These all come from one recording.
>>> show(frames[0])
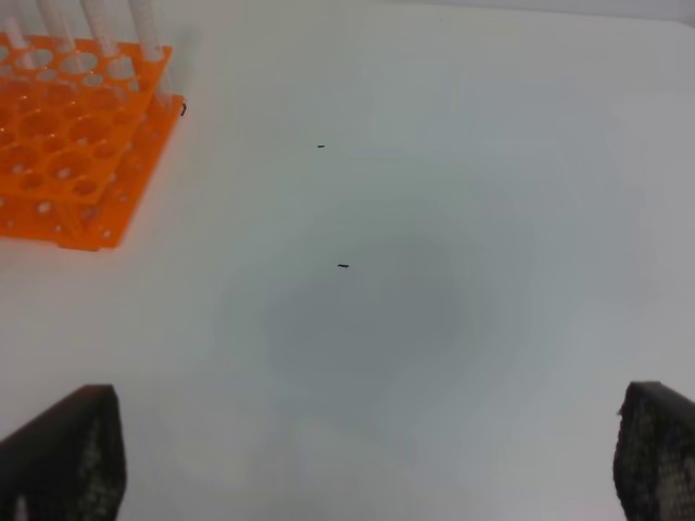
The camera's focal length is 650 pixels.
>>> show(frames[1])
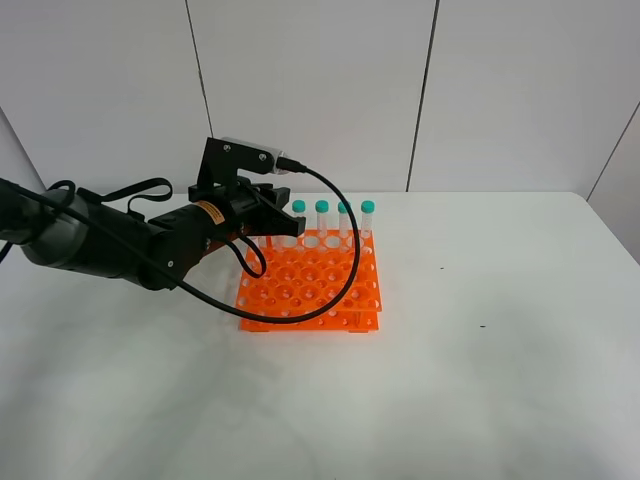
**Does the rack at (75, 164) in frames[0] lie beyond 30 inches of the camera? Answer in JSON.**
{"value": false}

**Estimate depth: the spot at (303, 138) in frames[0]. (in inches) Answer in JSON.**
{"value_in": 21.8}

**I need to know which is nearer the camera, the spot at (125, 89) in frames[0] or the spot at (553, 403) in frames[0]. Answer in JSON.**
{"value": "spot at (553, 403) in frames[0]"}

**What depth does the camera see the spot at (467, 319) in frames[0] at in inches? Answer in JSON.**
{"value_in": 17.1}

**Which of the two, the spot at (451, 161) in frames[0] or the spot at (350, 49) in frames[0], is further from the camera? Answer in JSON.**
{"value": "spot at (350, 49) in frames[0]"}

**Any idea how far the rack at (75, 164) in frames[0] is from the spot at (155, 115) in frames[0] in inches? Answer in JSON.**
{"value_in": 3.8}

